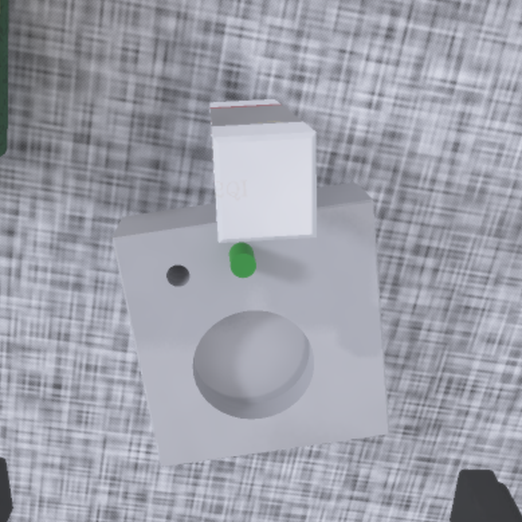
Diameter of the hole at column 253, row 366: 0.030 m
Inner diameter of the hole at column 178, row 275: 0.005 m
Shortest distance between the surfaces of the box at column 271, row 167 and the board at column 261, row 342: 0.007 m
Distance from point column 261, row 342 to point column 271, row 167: 0.074 m
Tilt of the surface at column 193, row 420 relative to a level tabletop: 0°
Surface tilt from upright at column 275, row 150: 90°
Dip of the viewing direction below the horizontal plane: 70°
